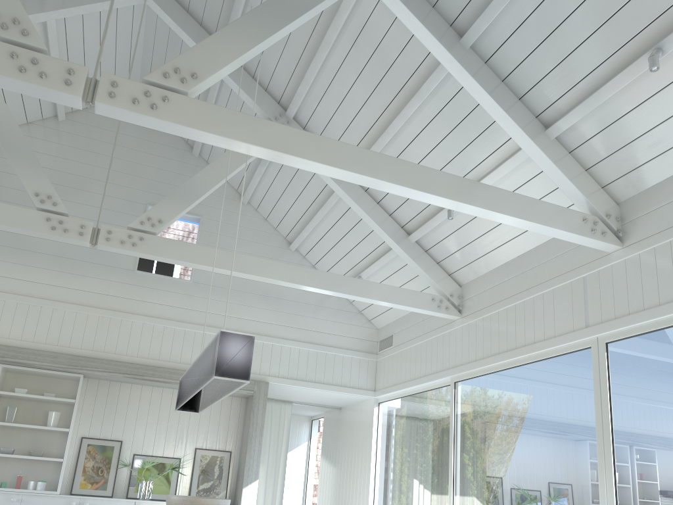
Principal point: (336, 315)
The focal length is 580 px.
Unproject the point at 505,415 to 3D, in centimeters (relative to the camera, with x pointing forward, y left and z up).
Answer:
(571, -167, -98)

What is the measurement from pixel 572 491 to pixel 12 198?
726cm

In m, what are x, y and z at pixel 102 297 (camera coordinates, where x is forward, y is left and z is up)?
(7.53, 3.04, 0.24)

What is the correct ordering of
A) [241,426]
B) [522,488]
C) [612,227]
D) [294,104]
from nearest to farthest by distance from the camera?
[612,227] < [522,488] < [294,104] < [241,426]

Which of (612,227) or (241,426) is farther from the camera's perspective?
(241,426)

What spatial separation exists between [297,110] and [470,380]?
3559mm

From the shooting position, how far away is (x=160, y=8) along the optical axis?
6.28 meters

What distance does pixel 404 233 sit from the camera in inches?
265

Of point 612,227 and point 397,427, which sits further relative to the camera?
point 397,427

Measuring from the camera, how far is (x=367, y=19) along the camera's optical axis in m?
5.03

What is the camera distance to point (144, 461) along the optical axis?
7054 mm

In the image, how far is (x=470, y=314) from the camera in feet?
21.4

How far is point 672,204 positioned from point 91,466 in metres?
6.88

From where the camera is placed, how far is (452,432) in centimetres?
651

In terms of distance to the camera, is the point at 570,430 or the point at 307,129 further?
the point at 307,129

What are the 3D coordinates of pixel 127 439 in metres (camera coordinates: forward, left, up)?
(7.55, 2.72, -1.61)

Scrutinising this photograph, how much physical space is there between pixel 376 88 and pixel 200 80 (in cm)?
236

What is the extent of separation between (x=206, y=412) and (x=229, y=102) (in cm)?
409

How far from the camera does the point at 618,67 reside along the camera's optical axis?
4.01 m

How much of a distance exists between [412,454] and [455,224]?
3.02 m

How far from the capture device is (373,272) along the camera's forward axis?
25.7ft

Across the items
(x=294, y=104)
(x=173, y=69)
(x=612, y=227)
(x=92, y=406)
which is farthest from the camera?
(x=92, y=406)

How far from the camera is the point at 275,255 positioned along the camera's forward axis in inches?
337
